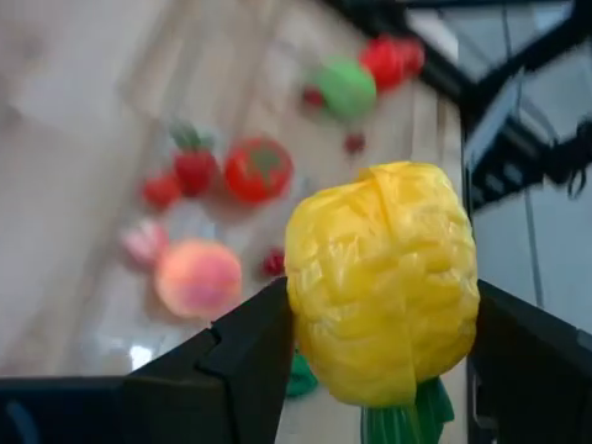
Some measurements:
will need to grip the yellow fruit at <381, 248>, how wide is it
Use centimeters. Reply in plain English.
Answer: Edge to edge, the yellow fruit at <381, 248> spans 4.2 centimeters.
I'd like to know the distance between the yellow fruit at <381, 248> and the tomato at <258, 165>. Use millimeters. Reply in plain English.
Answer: The yellow fruit at <381, 248> and the tomato at <258, 165> are 233 millimeters apart.
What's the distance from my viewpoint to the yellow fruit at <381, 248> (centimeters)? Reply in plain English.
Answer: From the lens, the yellow fruit at <381, 248> is about 8.2 centimeters away.
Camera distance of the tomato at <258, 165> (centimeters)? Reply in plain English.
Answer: The tomato at <258, 165> lies at roughly 29.9 centimeters from the camera.
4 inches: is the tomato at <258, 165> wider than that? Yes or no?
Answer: no
